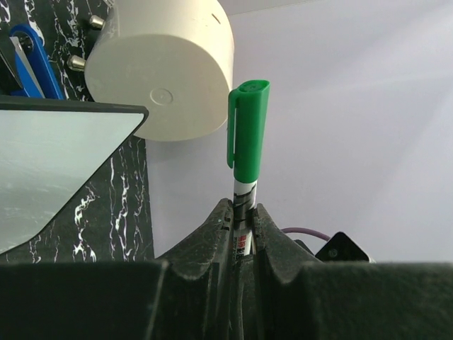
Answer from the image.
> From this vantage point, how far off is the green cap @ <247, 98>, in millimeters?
approx. 110 millimeters
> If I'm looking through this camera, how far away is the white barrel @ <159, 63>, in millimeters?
approx. 462 millimeters
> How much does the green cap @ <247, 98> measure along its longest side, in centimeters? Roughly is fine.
approx. 4 centimeters
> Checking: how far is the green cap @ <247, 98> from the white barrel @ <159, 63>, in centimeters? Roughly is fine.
approx. 40 centimeters
